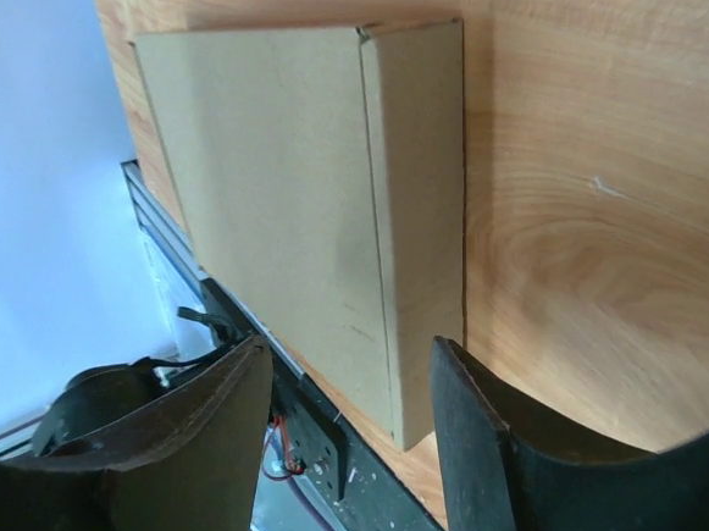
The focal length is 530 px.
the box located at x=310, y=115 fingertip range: 69 mm.
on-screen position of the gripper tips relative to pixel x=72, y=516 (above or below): Above.
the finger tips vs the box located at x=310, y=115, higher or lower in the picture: Lower.
